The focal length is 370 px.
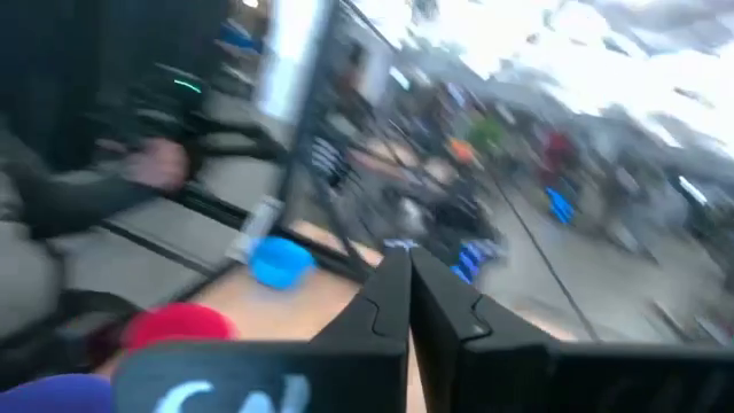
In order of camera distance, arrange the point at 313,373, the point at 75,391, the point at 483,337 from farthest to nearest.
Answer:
1. the point at 75,391
2. the point at 483,337
3. the point at 313,373

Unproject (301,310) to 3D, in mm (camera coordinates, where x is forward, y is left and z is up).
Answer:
(583, 87, -159)

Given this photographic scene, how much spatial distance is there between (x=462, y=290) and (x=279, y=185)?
0.617 metres

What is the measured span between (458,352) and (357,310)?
1.9 cm

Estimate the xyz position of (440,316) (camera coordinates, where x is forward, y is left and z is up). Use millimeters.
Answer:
(71, -16, -21)

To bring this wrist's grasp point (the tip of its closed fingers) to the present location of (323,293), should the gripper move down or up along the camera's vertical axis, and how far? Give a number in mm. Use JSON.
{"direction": "down", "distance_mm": 126}

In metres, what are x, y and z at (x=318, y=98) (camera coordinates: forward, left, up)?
(0.627, 0.065, 0.178)

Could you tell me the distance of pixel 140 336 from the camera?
17.42 inches

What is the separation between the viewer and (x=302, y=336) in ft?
1.746

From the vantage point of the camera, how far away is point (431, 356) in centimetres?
7.8

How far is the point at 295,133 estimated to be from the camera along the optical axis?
64.8cm

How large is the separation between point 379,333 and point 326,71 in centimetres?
60.7

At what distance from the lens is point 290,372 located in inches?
1.45

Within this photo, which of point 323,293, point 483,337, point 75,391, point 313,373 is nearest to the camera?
point 313,373

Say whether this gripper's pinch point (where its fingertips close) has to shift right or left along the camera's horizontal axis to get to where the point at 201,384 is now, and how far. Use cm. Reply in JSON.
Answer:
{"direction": "left", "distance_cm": 2.6}

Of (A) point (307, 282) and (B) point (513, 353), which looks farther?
(A) point (307, 282)

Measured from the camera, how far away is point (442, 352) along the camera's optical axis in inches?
2.81

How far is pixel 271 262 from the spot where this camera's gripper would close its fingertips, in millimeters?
581

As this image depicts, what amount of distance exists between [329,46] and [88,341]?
1.674 ft

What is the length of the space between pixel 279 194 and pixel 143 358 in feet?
2.130

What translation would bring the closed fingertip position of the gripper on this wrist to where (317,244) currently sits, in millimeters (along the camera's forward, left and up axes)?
(639, 91, -57)

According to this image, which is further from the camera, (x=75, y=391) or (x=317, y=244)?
(x=317, y=244)

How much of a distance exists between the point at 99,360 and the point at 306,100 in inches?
17.76

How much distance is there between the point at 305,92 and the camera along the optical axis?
626 mm

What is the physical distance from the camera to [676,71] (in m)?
2.848

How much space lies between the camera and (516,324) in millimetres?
65
